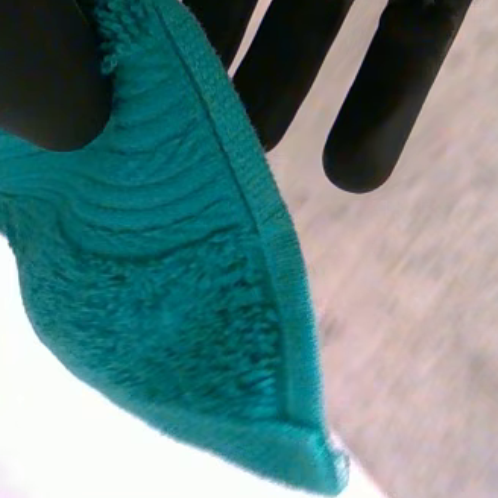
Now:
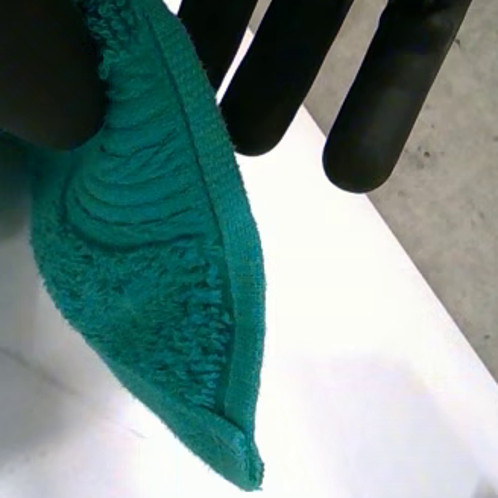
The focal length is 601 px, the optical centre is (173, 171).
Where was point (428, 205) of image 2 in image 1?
[342, 379]
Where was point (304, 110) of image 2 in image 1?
hidden
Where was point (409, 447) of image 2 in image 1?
out of view
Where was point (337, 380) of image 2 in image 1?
out of view
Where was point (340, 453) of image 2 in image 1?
out of view
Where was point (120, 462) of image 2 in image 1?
out of view
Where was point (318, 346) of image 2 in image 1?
out of view
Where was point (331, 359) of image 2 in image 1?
out of view
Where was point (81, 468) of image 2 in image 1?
out of view
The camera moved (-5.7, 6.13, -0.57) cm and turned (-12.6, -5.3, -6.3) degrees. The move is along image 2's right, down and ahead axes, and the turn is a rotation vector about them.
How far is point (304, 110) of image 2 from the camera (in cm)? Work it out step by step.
Same point in image 1: hidden, so can't triangulate
Estimated depth ≈ 68.9 cm
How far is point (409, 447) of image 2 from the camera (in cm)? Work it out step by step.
Same point in image 1: out of view, so can't triangulate
Estimated depth ≈ 39.1 cm
